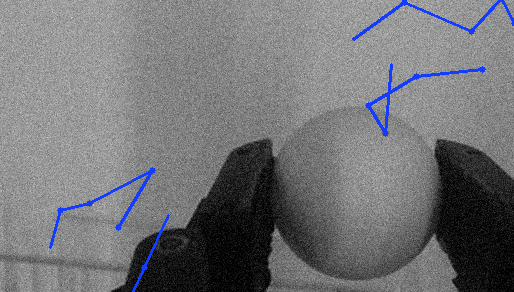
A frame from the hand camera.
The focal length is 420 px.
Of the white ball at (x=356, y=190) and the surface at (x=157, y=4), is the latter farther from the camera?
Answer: Yes
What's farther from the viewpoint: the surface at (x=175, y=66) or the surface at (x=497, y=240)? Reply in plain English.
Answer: the surface at (x=175, y=66)
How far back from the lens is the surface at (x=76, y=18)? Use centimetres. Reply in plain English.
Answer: Around 30.3 cm.
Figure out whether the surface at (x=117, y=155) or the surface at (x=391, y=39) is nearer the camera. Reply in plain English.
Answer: The surface at (x=391, y=39) is the nearer one.
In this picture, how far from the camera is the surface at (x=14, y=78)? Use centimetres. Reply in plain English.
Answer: 32.2 cm or so.
